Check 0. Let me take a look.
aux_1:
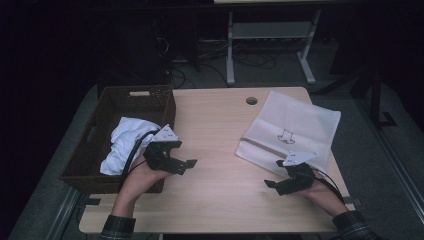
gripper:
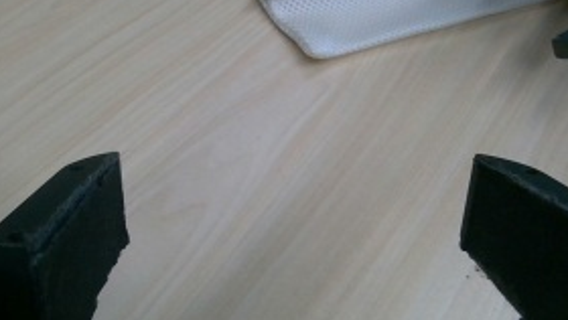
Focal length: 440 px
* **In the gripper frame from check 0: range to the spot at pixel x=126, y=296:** 21.1 cm
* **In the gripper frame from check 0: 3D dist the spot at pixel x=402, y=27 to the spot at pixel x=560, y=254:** 26.5 cm
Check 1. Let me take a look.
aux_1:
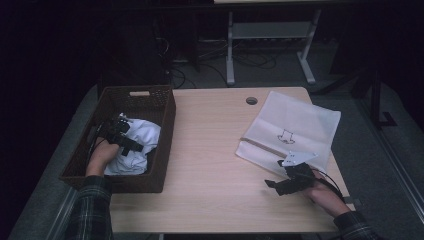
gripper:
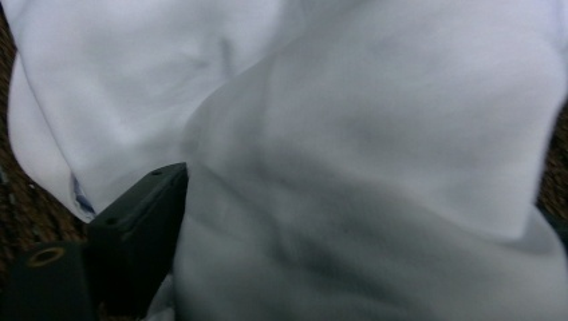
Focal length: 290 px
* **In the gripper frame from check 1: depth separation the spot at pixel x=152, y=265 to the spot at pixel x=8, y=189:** 5.4 cm
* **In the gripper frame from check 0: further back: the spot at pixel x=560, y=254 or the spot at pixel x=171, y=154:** the spot at pixel x=171, y=154
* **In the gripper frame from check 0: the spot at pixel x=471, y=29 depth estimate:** 32.7 cm
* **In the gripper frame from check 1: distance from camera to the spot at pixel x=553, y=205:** 12.2 cm
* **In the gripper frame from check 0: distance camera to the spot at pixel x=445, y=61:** 30.8 cm
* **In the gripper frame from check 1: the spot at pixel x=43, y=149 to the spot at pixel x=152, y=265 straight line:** 7.3 cm
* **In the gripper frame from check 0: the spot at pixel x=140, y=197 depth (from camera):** 23.6 cm
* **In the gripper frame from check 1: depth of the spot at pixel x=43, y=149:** 10.7 cm
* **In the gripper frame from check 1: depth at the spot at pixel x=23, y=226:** 12.5 cm
